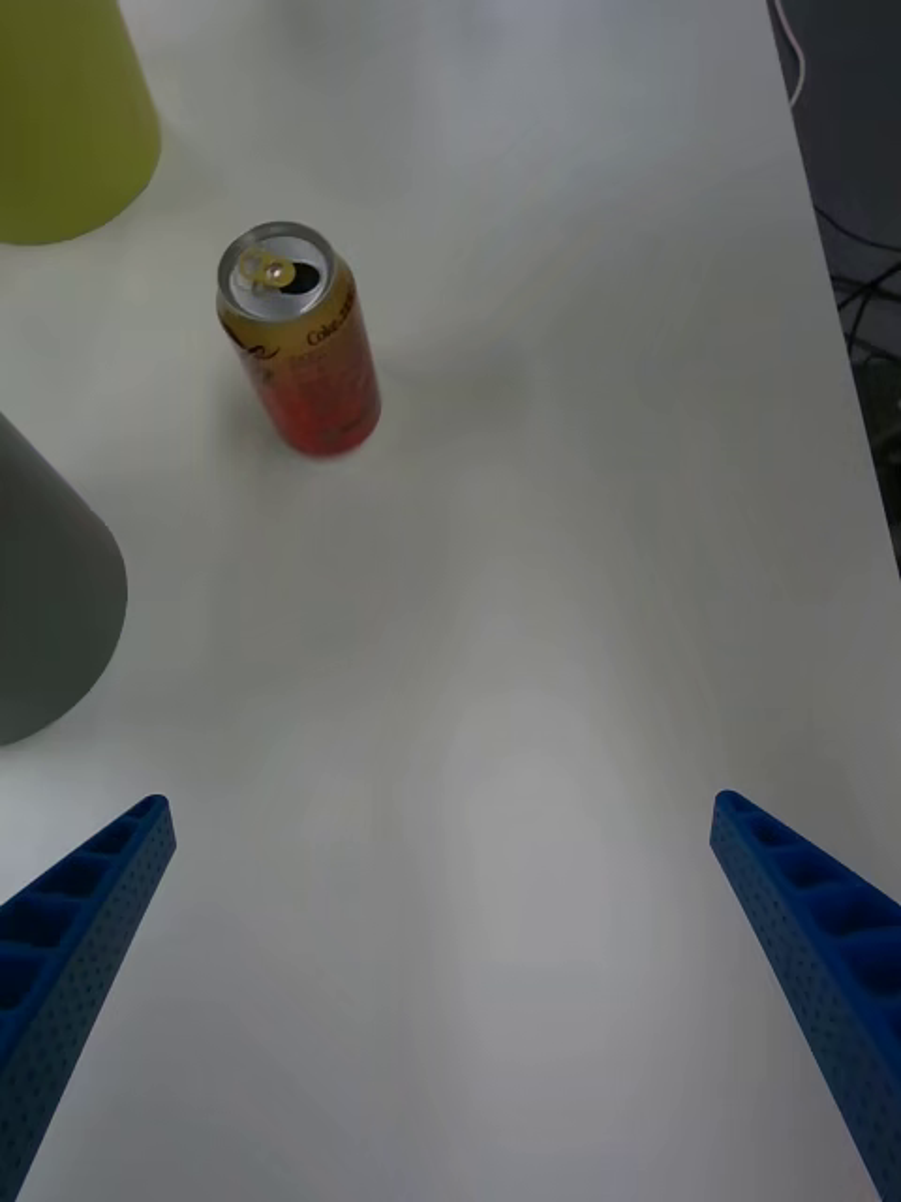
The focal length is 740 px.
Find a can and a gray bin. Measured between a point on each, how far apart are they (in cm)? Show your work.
Can: pixel (303, 342), depth ≈ 33.0 cm
Gray bin: pixel (47, 603), depth ≈ 33.9 cm
Offset across the image ≈ 16.8 cm
Depth offset = 33.9 - 33.0 = 0.9 cm
Total distance = √(offset across the image² + depth offset²) = √(16.8² + 0.9²) = 16.8 cm
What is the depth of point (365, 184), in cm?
48.5
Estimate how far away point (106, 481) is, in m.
0.437
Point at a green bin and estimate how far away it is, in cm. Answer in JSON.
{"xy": [68, 113], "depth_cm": 41.7}
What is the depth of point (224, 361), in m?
0.453
